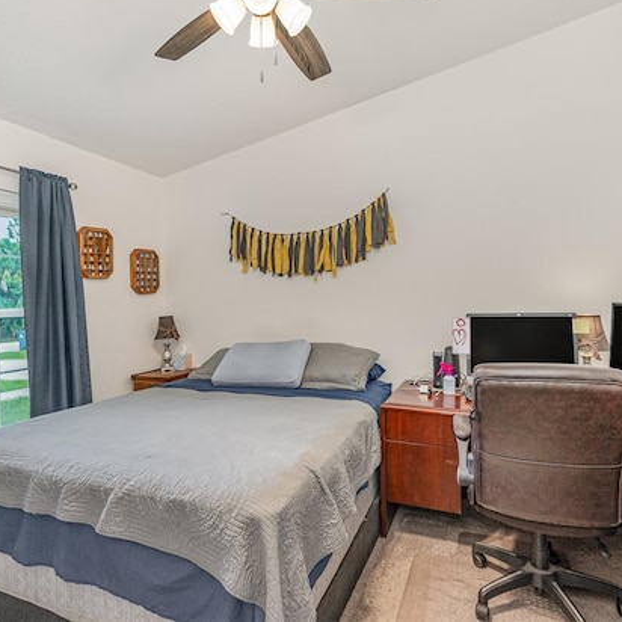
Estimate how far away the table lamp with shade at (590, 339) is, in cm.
228.7
